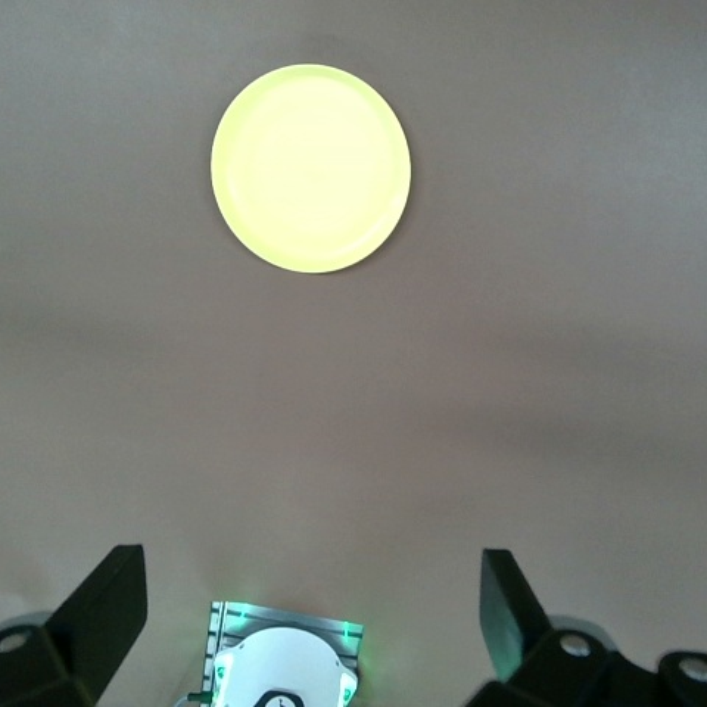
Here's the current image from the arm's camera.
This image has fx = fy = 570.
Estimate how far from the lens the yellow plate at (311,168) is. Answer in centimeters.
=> around 54.1 cm
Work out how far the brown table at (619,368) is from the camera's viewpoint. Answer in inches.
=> around 23.5 in
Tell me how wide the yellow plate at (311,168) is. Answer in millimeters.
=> around 187 mm
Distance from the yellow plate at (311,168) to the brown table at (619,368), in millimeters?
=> around 376 mm
